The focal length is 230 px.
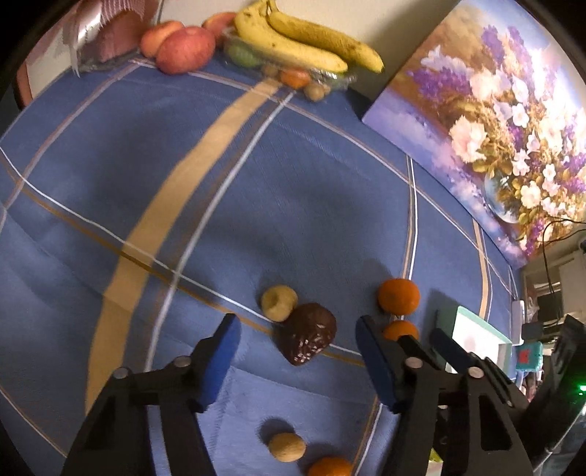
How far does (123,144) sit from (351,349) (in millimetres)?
273

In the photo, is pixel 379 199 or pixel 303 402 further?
pixel 379 199

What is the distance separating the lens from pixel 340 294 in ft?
0.60

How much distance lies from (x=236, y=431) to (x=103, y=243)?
166 millimetres

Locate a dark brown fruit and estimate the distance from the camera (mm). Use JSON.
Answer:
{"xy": [308, 335], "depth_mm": 137}

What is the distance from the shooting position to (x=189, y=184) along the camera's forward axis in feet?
0.51

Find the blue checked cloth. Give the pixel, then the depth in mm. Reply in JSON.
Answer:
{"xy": [256, 183], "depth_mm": 179}

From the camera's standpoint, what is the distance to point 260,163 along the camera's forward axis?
0.19 m

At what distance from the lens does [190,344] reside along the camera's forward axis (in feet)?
0.42

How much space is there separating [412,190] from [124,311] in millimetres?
333

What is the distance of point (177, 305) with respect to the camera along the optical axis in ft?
0.43

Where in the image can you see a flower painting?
(494, 128)

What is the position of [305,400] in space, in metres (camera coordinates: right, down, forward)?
(0.007, 0.108, 0.147)

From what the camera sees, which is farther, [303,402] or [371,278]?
[371,278]

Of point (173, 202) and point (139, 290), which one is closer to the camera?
point (139, 290)

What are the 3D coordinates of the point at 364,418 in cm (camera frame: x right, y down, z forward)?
(6.2, 14.6, 15.9)

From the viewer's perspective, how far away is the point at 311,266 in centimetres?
17.8

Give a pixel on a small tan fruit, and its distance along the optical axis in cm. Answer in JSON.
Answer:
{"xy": [279, 303], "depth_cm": 14.4}

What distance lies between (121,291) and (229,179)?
0.394 feet

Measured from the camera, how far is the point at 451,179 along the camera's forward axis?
299mm

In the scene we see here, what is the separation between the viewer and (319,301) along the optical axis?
6.80 inches
